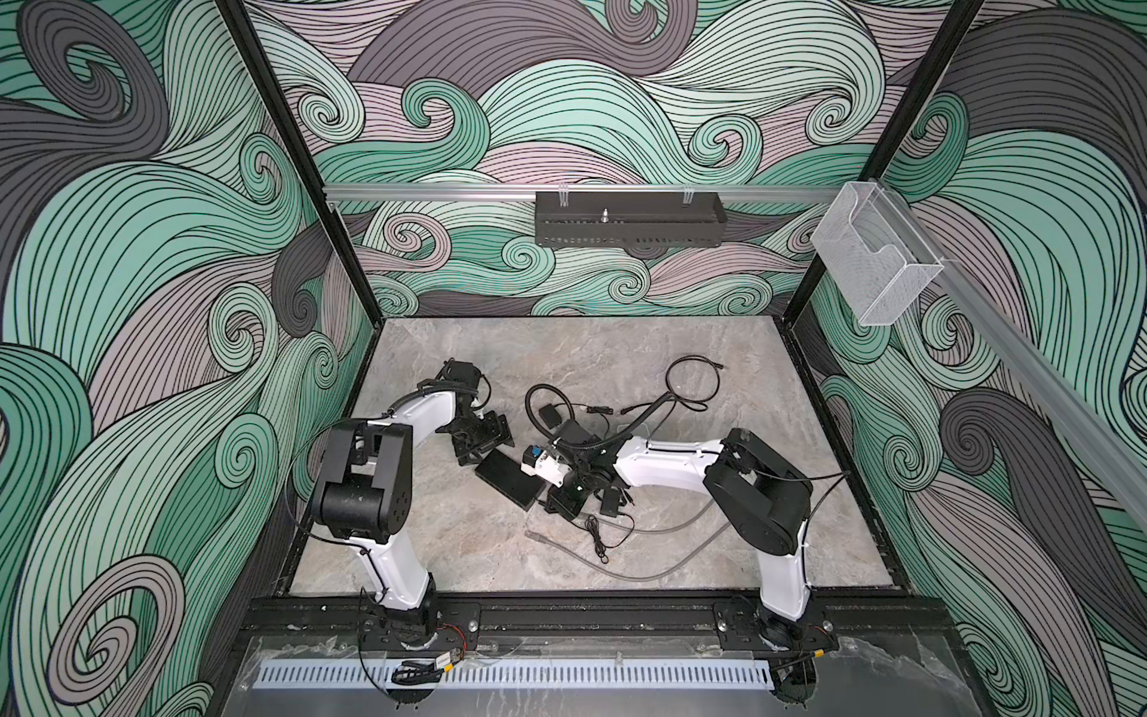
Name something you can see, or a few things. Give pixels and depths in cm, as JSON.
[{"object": "white slotted cable duct", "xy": [612, 673], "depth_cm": 70.8}]
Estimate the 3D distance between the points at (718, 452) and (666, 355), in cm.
65.0
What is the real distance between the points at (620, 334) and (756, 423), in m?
0.418
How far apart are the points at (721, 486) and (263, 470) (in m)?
0.812
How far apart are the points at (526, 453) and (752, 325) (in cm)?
78.7
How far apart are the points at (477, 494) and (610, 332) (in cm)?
56.7
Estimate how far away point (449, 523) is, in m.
0.866
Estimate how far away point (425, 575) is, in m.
0.655
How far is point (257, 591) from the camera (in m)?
0.790
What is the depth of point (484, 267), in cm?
117.8
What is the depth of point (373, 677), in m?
0.700
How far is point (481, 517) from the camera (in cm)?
87.7
